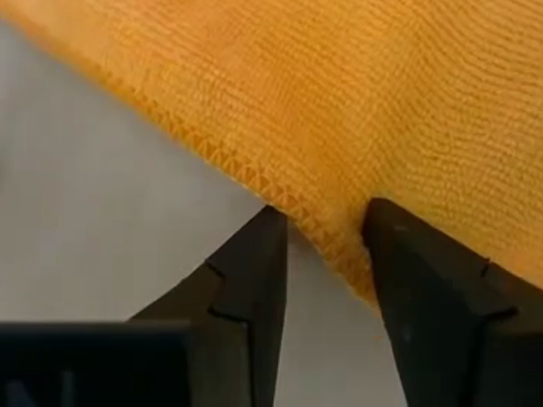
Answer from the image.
[request] how far do the fingers have to go forward to get to the orange towel at (441, 42)
Answer in centimetres. Digits only.
[reply] 1.1
[request] how much do we shift the wrist sideways to center the fingers on the orange towel at (441, 42)
Answer in centimetres.
[reply] right by 2.6
